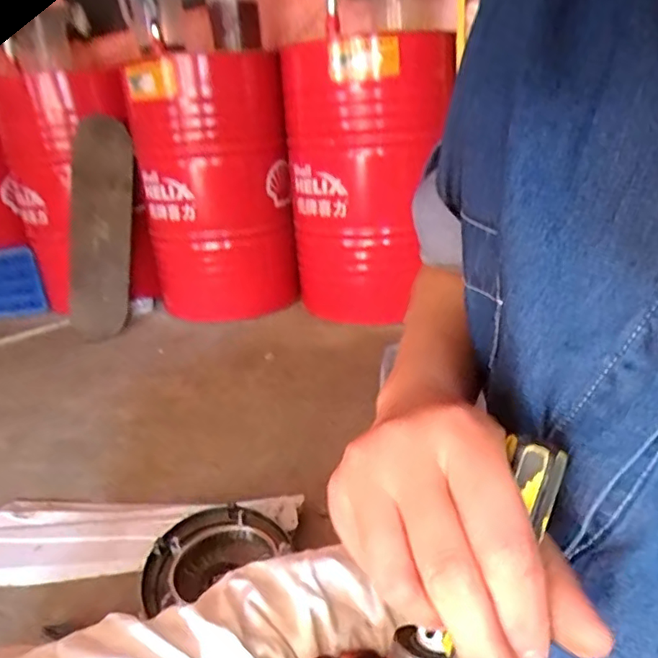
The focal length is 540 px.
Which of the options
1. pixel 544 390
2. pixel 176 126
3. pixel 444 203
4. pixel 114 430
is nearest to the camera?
pixel 544 390

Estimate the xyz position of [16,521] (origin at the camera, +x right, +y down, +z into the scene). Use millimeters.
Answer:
(-573, 353, 995)

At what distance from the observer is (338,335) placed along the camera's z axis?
164.1 centimetres

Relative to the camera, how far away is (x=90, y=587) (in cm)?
85.8

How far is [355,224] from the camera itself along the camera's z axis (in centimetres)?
173.4

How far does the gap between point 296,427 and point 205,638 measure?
922mm

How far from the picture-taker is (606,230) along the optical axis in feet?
0.674

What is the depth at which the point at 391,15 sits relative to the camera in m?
1.581

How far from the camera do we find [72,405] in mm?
1411

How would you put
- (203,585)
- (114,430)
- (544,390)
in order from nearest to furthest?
1. (544,390)
2. (203,585)
3. (114,430)

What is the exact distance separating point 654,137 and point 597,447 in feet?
0.358

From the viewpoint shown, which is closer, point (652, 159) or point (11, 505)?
point (652, 159)

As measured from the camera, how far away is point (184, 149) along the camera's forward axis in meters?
1.729

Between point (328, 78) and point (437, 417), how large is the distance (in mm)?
1632

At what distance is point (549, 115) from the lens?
220 millimetres

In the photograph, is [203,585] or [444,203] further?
[203,585]

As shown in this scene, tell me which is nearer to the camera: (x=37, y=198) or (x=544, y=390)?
(x=544, y=390)

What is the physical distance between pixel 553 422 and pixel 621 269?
0.206ft

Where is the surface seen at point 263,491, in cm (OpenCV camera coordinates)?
(-12.4, 30.6, 102.3)

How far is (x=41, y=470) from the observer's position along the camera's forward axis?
3.722 feet

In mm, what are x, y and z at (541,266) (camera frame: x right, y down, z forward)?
(86, -25, 218)

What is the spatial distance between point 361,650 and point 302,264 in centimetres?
159.7

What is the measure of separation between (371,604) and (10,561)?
0.837 metres
